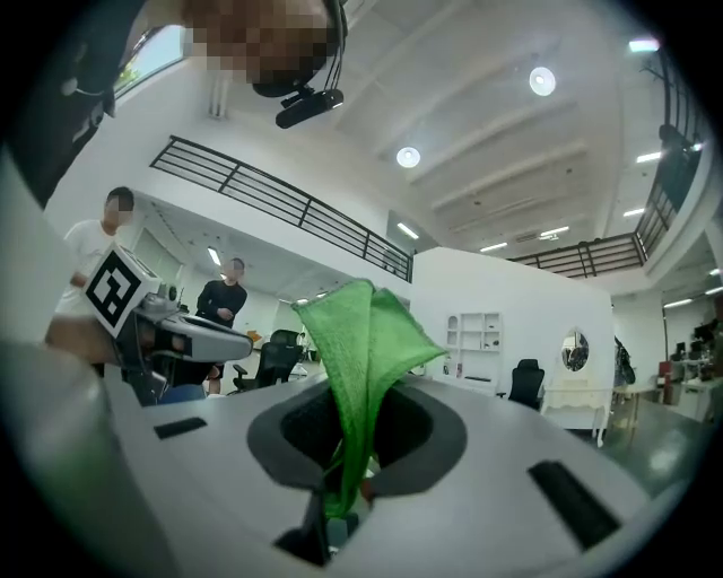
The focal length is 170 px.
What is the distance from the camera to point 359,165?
3.98 meters

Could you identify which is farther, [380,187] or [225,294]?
[380,187]

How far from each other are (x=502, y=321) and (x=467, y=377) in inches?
43.85

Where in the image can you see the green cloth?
(363, 329)

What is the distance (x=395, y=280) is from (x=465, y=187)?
12.918ft

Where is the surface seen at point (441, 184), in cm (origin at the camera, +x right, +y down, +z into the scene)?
(257.0, -329.6, 468.3)

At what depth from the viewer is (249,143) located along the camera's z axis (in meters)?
2.48

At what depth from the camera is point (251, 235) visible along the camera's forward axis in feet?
7.48

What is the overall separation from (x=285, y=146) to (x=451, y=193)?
16.547ft

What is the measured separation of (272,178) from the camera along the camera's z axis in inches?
101.21

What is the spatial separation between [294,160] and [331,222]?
5.435 feet

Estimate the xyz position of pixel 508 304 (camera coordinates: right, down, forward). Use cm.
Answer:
(246.3, 28.4, 230.6)

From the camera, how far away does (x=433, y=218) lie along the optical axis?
217.26 inches

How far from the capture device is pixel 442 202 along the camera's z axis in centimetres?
516.1

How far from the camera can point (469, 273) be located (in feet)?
9.93

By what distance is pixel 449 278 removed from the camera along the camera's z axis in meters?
3.36

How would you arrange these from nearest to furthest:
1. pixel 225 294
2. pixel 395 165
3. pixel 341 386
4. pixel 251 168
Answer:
pixel 341 386 < pixel 225 294 < pixel 251 168 < pixel 395 165

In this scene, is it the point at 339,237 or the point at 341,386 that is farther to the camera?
the point at 339,237
